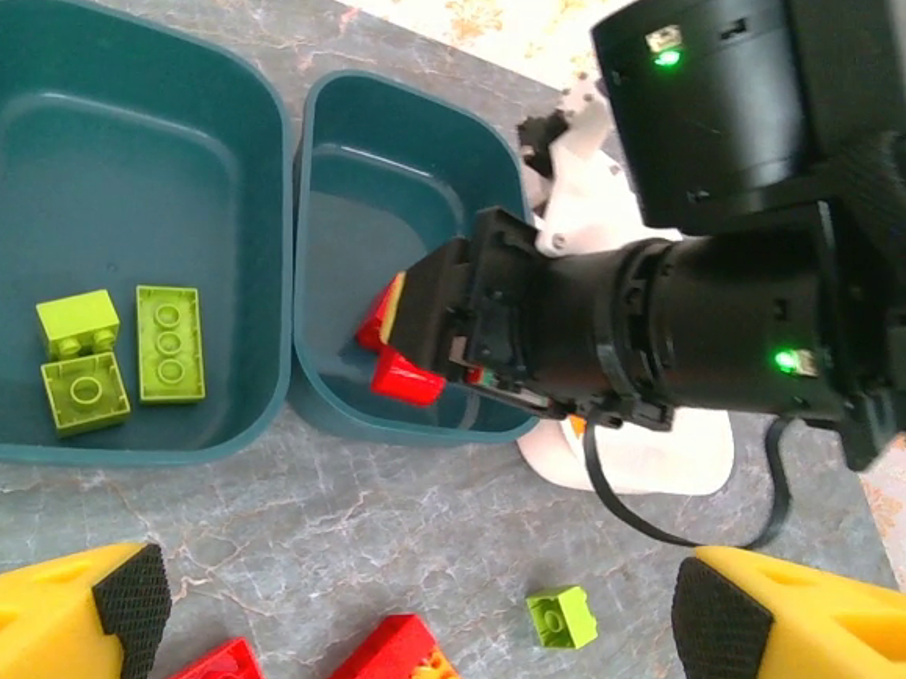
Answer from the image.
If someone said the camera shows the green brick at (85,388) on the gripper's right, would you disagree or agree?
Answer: disagree
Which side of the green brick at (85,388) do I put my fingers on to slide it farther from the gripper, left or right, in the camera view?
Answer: right
